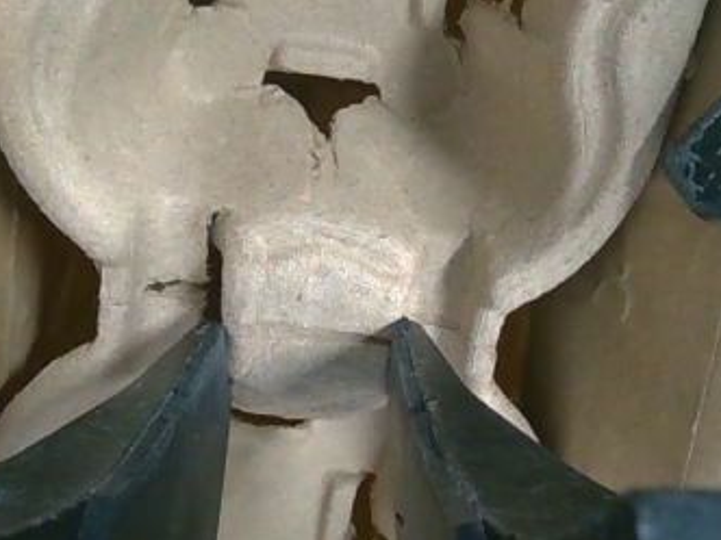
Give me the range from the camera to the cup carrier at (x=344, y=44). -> The camera is 16.1 cm from the cup carrier at (x=344, y=44).
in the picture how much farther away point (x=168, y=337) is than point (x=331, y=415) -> Looks like 4.2 cm.
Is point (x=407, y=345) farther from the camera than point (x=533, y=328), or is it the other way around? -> It would be point (x=533, y=328).
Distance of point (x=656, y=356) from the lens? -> 14.1 cm from the camera.
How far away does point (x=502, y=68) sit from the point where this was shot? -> About 14.7 cm from the camera.
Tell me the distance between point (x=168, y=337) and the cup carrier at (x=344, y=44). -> It's about 6.4 cm.
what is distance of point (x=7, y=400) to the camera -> Roughly 14.9 cm from the viewpoint.
